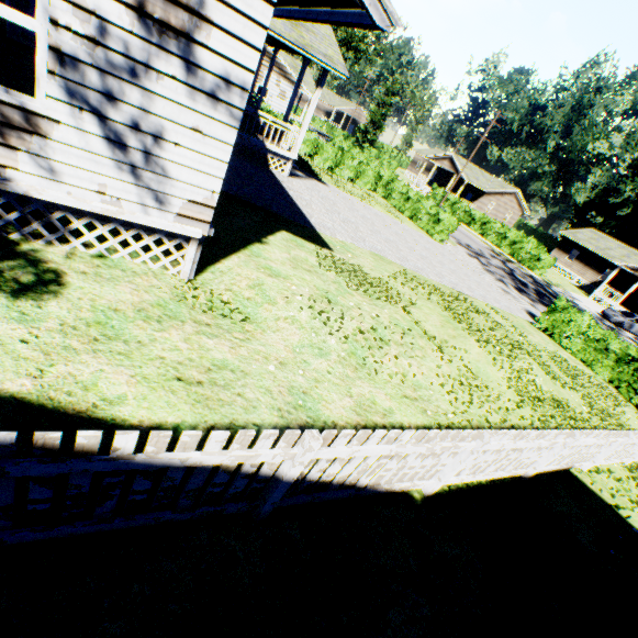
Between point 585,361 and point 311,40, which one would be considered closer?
point 311,40

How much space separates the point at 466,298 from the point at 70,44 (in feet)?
45.5

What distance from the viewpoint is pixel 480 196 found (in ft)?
179

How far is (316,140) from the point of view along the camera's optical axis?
95.6 ft

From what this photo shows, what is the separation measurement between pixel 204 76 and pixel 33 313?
347cm

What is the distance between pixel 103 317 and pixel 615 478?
1028cm

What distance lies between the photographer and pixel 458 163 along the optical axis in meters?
52.5

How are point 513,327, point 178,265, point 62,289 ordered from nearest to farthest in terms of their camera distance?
point 62,289, point 178,265, point 513,327

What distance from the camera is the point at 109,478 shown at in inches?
89.5

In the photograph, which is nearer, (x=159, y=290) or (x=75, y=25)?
(x=75, y=25)

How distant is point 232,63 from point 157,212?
2184 mm

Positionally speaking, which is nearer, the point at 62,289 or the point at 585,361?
the point at 62,289

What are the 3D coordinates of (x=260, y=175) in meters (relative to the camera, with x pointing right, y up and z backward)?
(-2.18, 5.36, -13.24)

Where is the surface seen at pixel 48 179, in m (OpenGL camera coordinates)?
(-3.41, 1.75, -4.45)

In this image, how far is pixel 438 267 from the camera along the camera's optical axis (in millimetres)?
17682

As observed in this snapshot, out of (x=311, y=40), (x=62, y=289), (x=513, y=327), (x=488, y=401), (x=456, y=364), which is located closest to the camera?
(x=62, y=289)

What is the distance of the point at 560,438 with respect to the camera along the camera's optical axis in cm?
541

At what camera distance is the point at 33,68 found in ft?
29.1

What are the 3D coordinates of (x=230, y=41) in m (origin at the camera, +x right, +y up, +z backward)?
(-1.06, 3.29, -4.23)

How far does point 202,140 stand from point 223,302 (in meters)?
2.46

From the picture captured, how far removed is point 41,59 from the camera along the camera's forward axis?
150 inches

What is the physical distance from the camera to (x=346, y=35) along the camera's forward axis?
42073 mm

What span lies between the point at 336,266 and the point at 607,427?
32.2 ft
